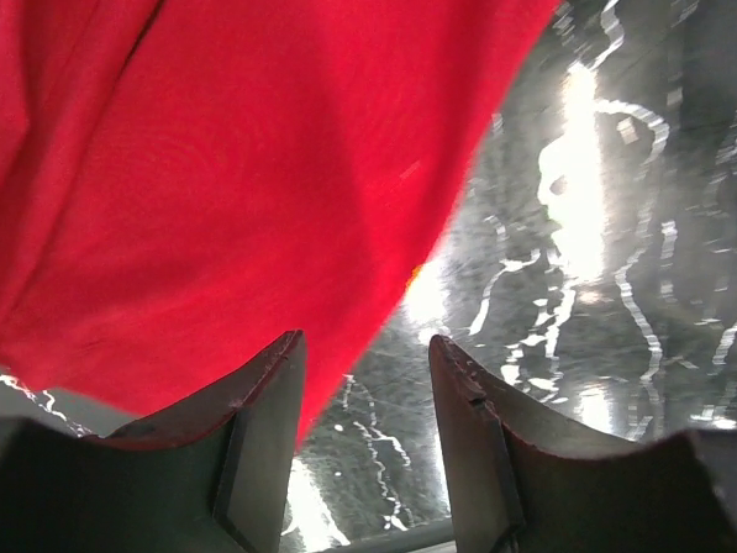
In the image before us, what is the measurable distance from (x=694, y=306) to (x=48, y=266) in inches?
12.19

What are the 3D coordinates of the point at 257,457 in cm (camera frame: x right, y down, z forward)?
(-2.1, 3.4, 9.1)

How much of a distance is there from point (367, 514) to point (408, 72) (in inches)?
9.07

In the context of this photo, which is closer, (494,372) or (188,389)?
(188,389)

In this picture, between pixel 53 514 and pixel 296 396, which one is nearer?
pixel 53 514

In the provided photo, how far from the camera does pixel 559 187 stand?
21.9 centimetres

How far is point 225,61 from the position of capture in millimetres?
183

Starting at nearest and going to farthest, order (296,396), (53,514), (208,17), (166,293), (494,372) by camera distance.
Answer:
1. (53,514)
2. (296,396)
3. (208,17)
4. (166,293)
5. (494,372)

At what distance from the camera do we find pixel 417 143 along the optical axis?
0.203 m

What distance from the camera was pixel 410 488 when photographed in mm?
267

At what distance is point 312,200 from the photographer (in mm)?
205

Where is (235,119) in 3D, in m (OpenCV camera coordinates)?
(-0.053, -0.062, 0.191)

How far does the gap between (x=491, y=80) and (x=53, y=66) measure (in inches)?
6.53

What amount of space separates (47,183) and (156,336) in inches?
2.93

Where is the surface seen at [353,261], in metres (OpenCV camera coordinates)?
(-0.007, -0.007, 0.215)

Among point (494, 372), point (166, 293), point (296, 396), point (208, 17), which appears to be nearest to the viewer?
point (296, 396)

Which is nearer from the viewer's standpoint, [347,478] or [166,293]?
[166,293]

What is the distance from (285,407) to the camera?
0.390 feet

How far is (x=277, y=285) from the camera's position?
0.704ft

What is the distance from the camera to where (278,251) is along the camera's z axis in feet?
0.691

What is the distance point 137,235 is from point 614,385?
25.1cm

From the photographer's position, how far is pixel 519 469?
2.55 inches

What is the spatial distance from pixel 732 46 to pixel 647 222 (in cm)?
8.1
